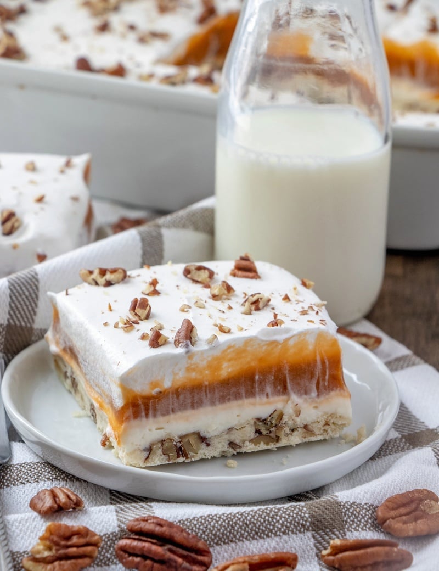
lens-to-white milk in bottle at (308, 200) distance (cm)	45
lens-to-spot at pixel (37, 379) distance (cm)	41
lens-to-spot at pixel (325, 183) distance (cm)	45
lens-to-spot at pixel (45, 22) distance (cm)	61
